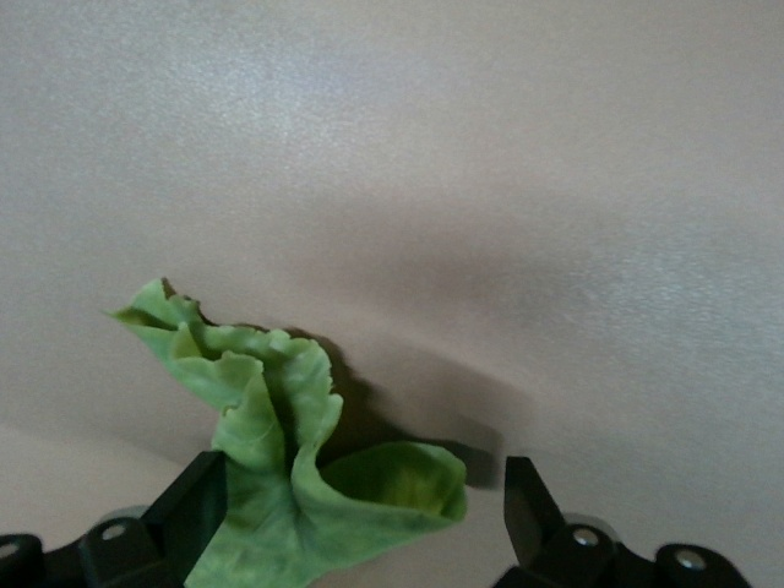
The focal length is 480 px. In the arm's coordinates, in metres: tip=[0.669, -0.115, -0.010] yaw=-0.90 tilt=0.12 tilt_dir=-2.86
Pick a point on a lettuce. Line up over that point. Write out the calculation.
Lettuce: pixel (287, 472)
Spot straight below the gripper: (366, 478)
Offset right in the image: about -0.021 m
Offset up in the image: about 0.013 m
Image right, in the arm's axes = (cos(yaw), sin(yaw)) = (cos(-0.90), sin(-0.90)) = (0.622, -0.783)
Image up, in the arm's axes = (-sin(yaw), cos(yaw)) = (0.783, 0.622)
Move = offset right * image right + offset up * image up = -0.021 * (0.622, -0.783) + 0.013 * (0.783, 0.622) = (-0.003, 0.025) m
New position = tip + move = (0.669, -0.115) + (-0.003, 0.025) = (0.666, -0.090) m
Distance to move = sqrt((-0.003)^2 + 0.025^2) = 0.025 m
Lined up before moving (within 0.02 m)? 0.025 >= 0.02, so no
